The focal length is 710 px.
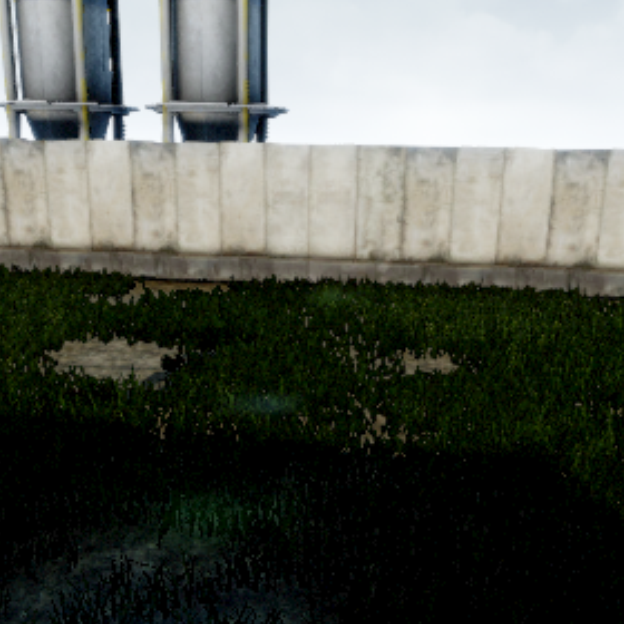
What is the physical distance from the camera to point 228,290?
1788 centimetres

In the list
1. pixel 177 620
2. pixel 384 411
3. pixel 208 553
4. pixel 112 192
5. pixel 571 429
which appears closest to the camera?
pixel 177 620

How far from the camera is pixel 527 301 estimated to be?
671 inches

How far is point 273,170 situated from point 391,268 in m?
4.04

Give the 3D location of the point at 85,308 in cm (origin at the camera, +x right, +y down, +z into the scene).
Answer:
(-468, -6, 1473)

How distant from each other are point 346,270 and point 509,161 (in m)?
4.94

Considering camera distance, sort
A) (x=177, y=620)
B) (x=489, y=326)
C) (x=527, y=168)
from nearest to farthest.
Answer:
(x=177, y=620) < (x=489, y=326) < (x=527, y=168)

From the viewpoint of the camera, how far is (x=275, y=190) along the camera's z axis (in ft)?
62.3

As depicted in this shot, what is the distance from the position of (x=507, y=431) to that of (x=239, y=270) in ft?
39.4

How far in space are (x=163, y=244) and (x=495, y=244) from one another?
29.2ft

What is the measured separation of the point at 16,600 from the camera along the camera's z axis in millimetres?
5637

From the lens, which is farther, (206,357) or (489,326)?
(489,326)

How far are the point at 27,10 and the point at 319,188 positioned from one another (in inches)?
543

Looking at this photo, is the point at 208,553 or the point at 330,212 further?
the point at 330,212

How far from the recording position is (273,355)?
11934 mm

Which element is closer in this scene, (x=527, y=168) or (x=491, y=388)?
(x=491, y=388)

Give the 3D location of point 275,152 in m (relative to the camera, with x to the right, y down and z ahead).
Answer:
(-0.96, -4.14, 18.79)

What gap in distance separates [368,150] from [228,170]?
373 cm

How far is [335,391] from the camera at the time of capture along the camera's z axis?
1028cm

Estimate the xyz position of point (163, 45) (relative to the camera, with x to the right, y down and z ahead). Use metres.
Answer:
(-5.01, -8.97, 24.45)

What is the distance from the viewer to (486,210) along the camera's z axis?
1843 centimetres

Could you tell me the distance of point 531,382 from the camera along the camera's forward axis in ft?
35.3

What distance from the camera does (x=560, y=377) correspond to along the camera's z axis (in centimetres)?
1131
